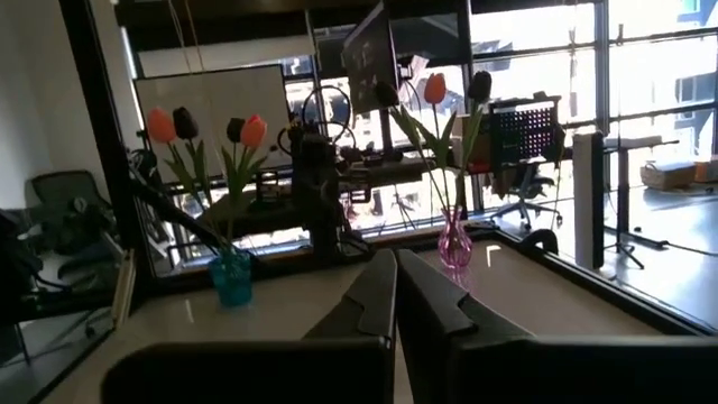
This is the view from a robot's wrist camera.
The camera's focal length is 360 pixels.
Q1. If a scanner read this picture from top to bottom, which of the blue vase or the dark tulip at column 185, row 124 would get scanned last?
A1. the blue vase

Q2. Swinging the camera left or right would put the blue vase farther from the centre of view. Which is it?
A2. right

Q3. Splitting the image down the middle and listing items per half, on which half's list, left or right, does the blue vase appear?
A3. left

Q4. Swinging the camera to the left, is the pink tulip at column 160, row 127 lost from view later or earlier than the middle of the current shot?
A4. later

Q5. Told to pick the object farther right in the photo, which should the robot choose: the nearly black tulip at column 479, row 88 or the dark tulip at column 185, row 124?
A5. the nearly black tulip

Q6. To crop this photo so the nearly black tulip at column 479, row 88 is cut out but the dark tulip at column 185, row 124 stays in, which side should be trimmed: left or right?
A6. right

